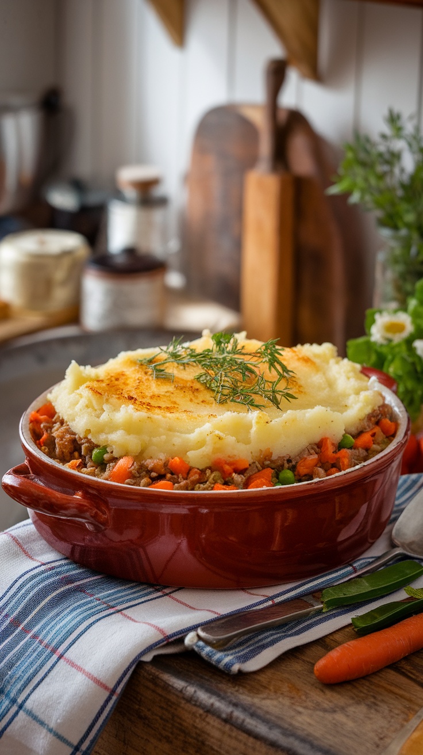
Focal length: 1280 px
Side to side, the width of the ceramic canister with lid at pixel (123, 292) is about 9.6cm.
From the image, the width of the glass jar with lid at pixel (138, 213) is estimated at 7.9cm.
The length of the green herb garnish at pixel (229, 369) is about 11.3cm.
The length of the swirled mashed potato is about 23.0cm.
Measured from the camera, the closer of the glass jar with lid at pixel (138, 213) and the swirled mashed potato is the swirled mashed potato.
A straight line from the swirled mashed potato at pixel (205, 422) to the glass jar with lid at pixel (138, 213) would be 84.5cm long.
